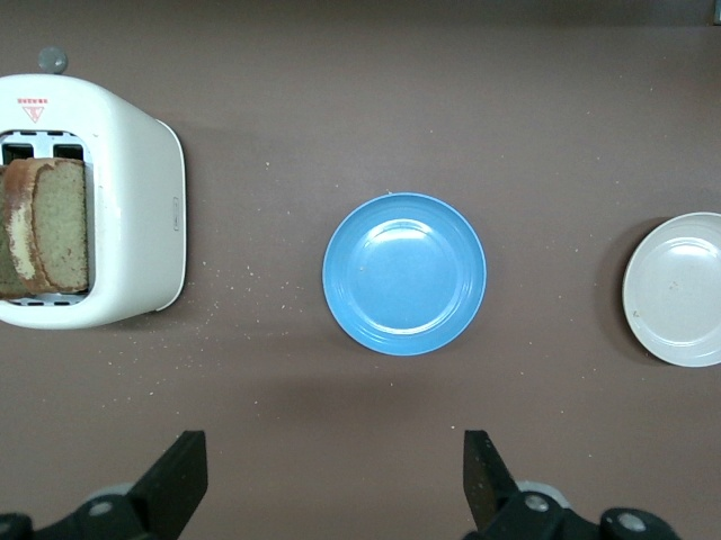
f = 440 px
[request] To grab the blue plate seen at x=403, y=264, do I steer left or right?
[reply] For the blue plate seen at x=403, y=264, it's right.
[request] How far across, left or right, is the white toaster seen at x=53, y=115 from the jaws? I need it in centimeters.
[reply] 25.3 cm to the left, approximately.
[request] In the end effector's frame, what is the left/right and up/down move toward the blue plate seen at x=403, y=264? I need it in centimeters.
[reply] Aligning the claw with the blue plate seen at x=403, y=264 in the end effector's frame takes 5.9 cm to the right and 4.1 cm up.
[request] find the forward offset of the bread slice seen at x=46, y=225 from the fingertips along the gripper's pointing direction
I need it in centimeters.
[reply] Around 16.2 cm forward.
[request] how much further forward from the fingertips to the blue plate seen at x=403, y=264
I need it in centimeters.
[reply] Roughly 38.6 cm.
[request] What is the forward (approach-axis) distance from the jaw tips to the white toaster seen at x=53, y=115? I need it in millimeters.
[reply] Roughly 218 mm ahead of the tips.
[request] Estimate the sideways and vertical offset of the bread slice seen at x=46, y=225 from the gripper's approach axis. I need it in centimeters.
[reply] You'd move 22.4 cm to the left and 8.5 cm up.
